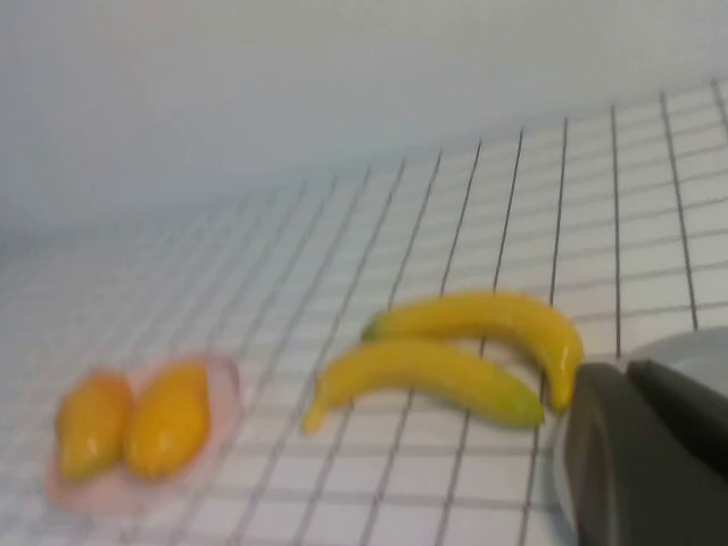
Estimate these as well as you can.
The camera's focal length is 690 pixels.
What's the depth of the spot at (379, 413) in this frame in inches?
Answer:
19.9
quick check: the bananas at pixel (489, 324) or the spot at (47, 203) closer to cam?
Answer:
bananas at pixel (489, 324)
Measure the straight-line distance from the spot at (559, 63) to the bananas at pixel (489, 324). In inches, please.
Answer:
13.4
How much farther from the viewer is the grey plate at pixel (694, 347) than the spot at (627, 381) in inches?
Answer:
12.8
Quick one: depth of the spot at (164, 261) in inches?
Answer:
34.7
